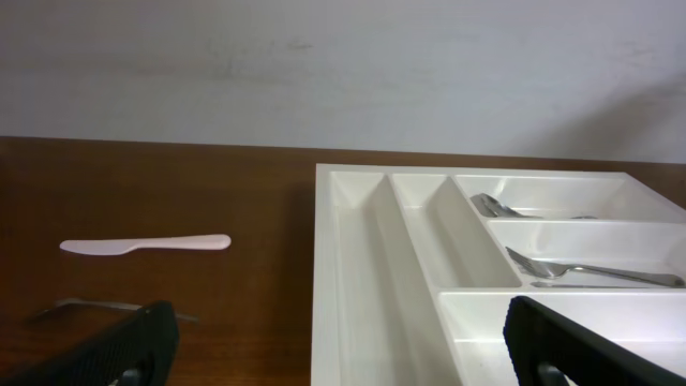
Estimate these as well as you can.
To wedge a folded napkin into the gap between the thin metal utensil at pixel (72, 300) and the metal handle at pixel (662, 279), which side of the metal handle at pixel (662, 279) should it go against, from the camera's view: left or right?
Left
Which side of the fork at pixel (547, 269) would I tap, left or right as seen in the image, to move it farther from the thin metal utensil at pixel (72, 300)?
Left
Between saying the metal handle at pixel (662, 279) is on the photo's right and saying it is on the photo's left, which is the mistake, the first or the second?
The second
